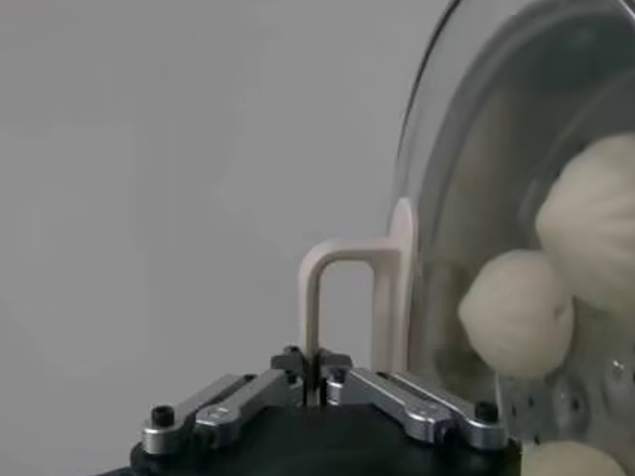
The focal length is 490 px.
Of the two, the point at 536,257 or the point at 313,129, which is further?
the point at 313,129

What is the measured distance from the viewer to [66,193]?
525 mm

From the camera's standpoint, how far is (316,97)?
52.1cm

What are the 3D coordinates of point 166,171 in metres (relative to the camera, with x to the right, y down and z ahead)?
(-0.166, -0.073, 0.527)

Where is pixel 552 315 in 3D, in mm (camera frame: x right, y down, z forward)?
(127, 42, 271)

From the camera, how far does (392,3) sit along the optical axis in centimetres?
50.8

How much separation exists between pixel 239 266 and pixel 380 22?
29.9 centimetres

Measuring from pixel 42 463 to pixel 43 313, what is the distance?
19.7 centimetres

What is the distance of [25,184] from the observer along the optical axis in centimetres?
52.0

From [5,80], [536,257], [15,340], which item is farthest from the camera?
[15,340]

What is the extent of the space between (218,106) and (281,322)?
9.90 inches

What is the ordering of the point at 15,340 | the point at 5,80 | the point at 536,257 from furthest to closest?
1. the point at 15,340
2. the point at 5,80
3. the point at 536,257

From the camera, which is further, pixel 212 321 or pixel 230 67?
pixel 212 321

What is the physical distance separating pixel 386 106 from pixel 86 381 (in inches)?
18.56

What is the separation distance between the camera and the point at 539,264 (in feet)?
0.94

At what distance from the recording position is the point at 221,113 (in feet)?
1.70

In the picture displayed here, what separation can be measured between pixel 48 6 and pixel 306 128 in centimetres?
29.8

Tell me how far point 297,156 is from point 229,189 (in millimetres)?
83

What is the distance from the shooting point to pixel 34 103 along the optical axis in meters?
0.51

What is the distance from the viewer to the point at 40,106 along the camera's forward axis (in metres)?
0.51

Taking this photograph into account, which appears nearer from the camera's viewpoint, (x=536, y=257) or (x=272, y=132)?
(x=536, y=257)

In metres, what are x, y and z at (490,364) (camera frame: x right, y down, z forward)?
(0.102, 0.075, 0.296)

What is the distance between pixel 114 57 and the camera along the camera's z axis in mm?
502
